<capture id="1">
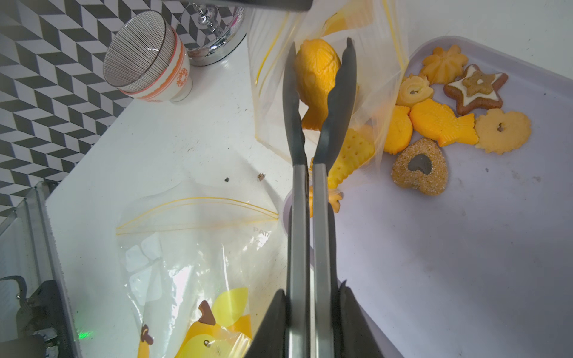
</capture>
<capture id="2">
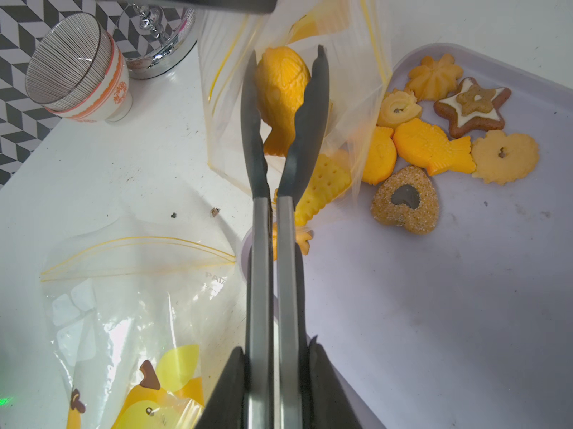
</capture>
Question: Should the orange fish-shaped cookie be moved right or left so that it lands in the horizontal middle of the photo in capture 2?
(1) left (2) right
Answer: 1

